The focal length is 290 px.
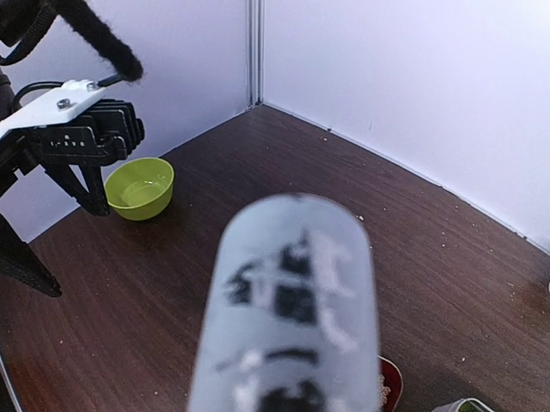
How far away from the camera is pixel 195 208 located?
0.43 meters

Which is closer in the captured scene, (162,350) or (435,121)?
(162,350)

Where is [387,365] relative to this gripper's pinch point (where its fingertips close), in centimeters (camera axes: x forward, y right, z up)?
(16.4, 11.0, -11.2)

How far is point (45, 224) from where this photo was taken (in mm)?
403

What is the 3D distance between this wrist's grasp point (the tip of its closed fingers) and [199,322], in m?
0.25

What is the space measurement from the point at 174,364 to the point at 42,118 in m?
0.27

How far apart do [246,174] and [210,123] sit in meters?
0.23

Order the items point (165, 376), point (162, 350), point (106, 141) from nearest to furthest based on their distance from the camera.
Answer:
1. point (106, 141)
2. point (165, 376)
3. point (162, 350)

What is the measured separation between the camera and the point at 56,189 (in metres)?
0.40

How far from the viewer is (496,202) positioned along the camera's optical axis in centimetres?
44.5

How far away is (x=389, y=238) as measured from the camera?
0.41 meters

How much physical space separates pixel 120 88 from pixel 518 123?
68.0 cm

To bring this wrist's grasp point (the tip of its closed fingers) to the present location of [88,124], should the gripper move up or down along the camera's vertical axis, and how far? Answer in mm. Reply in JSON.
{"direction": "up", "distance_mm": 89}

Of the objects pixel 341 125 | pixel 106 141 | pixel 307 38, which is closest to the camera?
pixel 106 141

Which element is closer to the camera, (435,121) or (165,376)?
(165,376)

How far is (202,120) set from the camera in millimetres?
622

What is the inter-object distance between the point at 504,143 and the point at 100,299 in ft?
2.14

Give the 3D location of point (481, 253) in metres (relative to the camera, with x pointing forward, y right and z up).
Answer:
(0.384, 0.323, -0.079)

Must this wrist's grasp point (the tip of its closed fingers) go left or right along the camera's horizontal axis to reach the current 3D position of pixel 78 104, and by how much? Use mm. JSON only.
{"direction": "left", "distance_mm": 93}

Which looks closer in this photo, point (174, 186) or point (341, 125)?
point (174, 186)

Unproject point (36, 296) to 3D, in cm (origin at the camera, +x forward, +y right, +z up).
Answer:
(29.5, -34.0, -12.9)

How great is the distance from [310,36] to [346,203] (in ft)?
1.16

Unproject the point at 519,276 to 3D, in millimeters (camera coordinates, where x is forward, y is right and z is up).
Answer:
(350, 389, -118)

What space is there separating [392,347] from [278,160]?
1.185 feet

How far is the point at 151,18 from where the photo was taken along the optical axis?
16.15 inches

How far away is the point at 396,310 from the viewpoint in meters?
0.32

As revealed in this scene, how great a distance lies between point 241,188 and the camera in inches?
18.30
